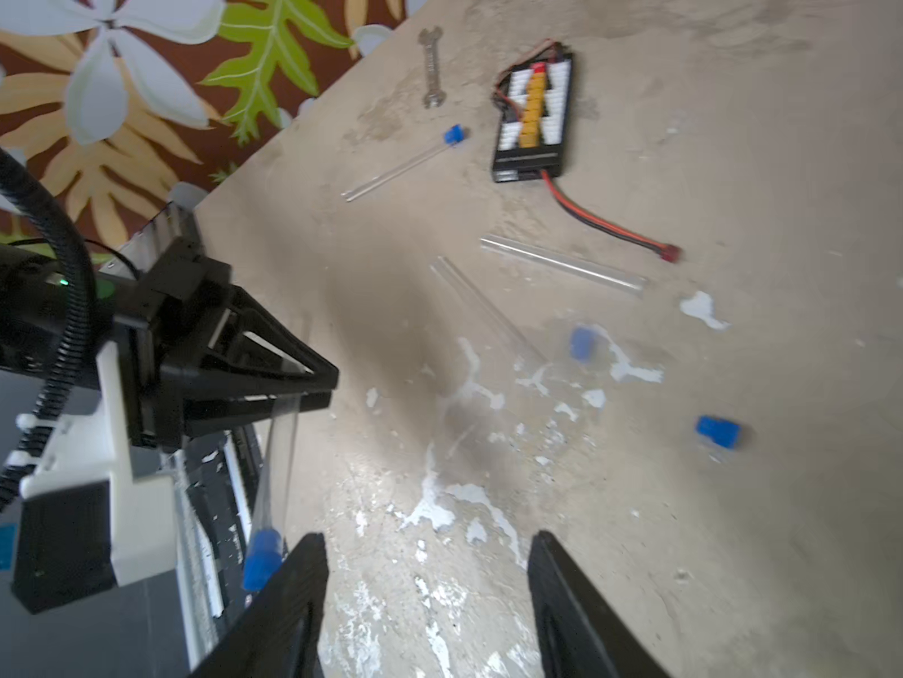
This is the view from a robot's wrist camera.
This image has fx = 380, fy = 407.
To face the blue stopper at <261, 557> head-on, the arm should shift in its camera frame down.
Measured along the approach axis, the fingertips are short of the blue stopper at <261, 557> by 4 centimeters.
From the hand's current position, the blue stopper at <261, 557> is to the left.
